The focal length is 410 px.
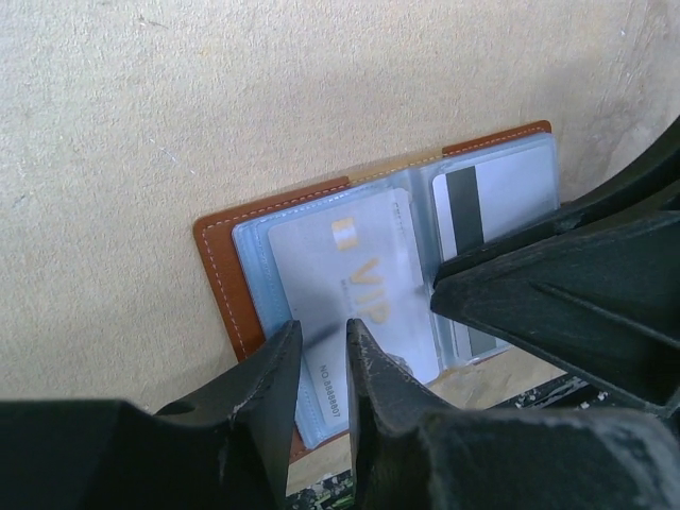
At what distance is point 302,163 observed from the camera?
148mm

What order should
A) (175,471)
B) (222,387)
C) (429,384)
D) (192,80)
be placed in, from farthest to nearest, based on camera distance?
(429,384)
(192,80)
(222,387)
(175,471)

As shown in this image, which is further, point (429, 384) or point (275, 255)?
point (429, 384)

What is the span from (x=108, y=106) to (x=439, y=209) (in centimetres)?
11.7

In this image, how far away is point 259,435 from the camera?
0.071 meters

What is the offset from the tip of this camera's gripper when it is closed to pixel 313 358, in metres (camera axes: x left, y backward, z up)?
(0.004, -0.007, -0.013)

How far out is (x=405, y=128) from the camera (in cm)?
16.1

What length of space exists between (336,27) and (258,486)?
0.458 ft

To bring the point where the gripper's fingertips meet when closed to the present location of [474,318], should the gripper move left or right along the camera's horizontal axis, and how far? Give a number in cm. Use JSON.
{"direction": "right", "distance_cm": 5.5}

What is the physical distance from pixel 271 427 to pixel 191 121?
0.319 feet

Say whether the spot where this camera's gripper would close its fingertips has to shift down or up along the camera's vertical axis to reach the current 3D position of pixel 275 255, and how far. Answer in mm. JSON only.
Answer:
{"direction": "up", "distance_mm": 26}

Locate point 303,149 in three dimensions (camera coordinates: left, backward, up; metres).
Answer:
(0.015, -0.147, 0.039)

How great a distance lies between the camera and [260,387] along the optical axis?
0.276 ft

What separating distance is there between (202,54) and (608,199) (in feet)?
0.478

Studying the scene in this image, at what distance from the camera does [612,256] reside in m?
0.127

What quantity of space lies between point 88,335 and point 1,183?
5.1cm

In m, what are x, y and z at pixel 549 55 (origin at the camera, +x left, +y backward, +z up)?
(-0.091, -0.182, 0.090)

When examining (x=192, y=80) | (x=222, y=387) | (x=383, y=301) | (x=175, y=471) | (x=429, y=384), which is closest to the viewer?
(x=175, y=471)

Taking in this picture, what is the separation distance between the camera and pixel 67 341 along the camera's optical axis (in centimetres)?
12.9

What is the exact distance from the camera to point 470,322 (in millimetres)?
150

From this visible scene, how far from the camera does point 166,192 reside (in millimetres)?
132

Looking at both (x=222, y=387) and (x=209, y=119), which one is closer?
(x=222, y=387)

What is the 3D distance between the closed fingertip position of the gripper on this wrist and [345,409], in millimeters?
41

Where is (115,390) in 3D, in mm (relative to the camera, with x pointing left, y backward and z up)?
(78, -138, -45)

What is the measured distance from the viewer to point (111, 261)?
13.0 cm

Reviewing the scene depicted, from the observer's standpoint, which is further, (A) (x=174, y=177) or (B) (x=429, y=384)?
(B) (x=429, y=384)

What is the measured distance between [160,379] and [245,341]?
0.104 feet
